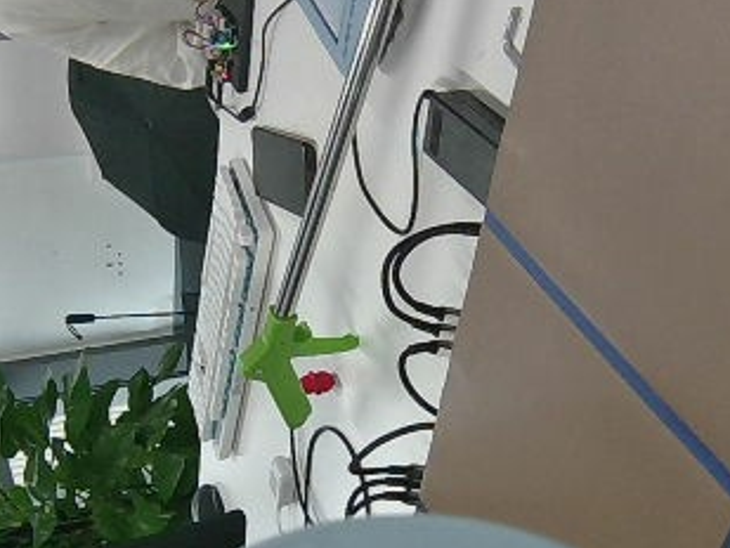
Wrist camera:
Which one's nearer, pixel (279,516) or pixel (341,338)?

pixel (341,338)

Can you tell how far pixel (329,459) is from the camera?

~113.9 centimeters

Distance between pixel (279,516) and pixel (341,338) please

~37.2 centimeters

Depth to pixel (497,227), please.

~63.6 centimeters

What is the distance between the camera and pixel (565,57)?

~55.6 centimeters

Which one is closer to the lens, pixel (343,270) or pixel (419,22), in this image?

pixel (419,22)

